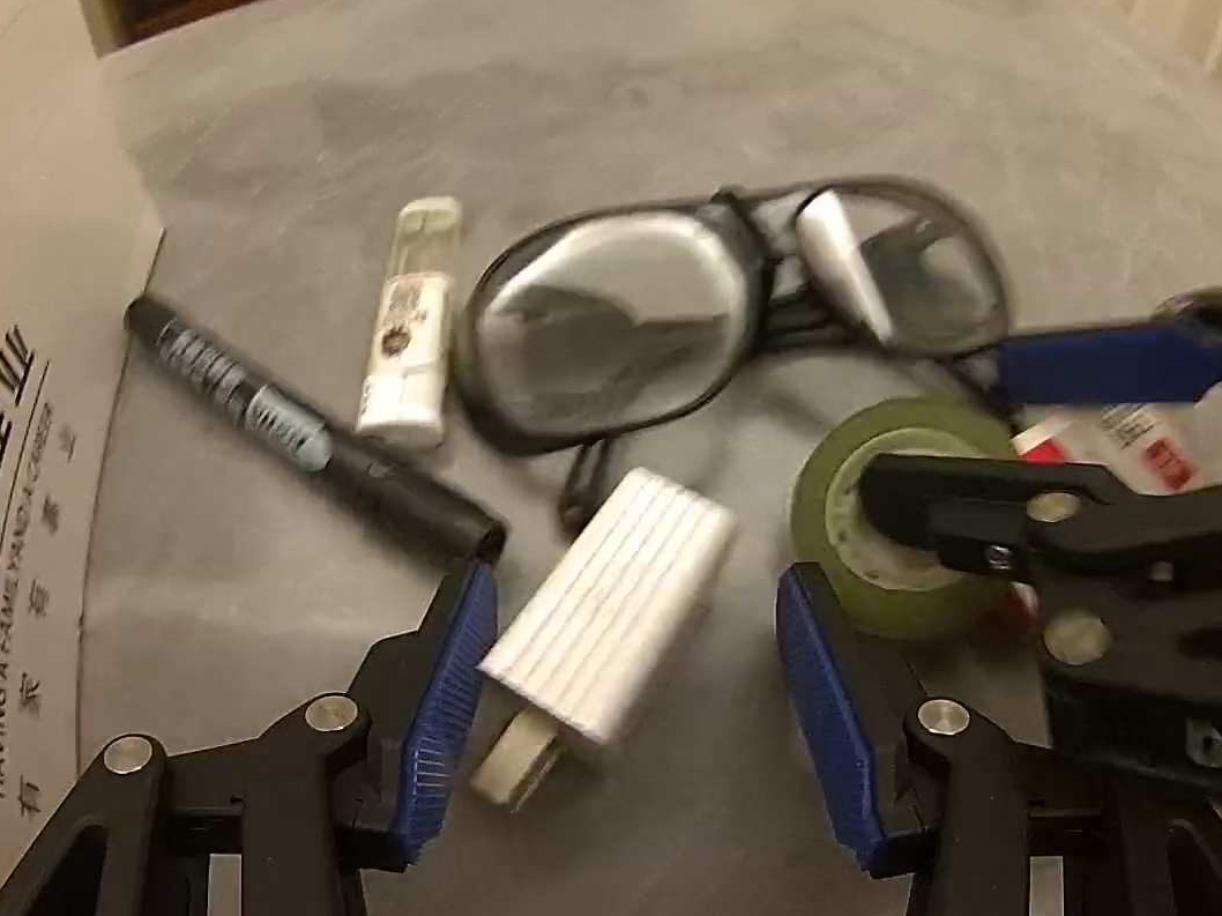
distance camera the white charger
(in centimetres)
Looking through the camera, the white charger is about 9.9 centimetres away.
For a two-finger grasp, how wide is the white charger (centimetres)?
Edge to edge, the white charger spans 2.2 centimetres.
